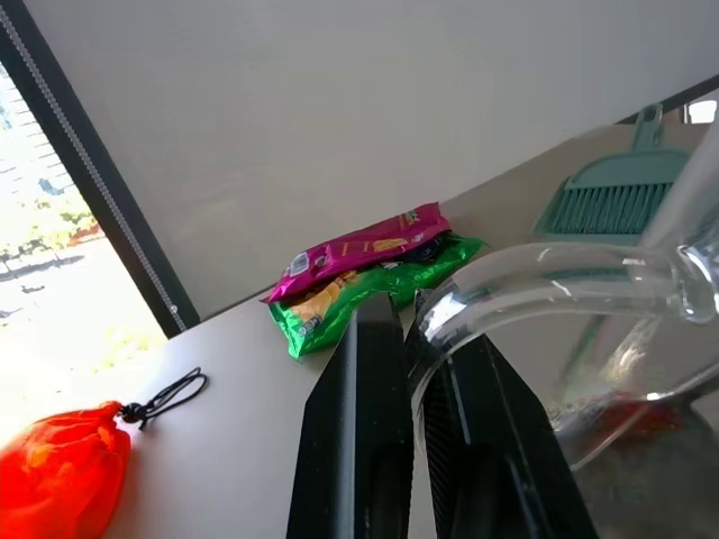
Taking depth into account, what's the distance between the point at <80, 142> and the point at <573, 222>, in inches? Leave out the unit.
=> 23.3
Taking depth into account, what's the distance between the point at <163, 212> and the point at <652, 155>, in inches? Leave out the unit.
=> 22.7
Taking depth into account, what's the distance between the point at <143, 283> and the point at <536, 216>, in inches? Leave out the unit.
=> 21.5
